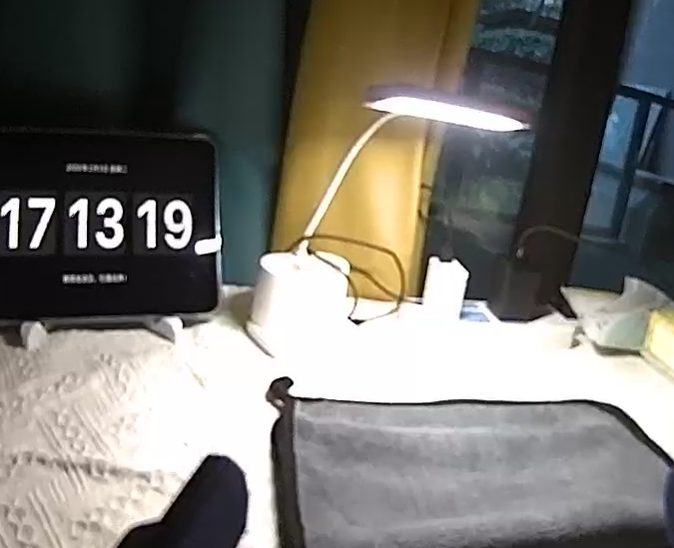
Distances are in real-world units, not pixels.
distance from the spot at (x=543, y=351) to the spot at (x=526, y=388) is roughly 3.9 inches
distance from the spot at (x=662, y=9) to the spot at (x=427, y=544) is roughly 85.6 inches
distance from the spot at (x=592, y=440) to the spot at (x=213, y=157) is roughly 17.9 inches
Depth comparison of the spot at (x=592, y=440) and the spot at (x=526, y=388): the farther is the spot at (x=526, y=388).
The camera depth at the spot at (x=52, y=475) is 14.1 inches.
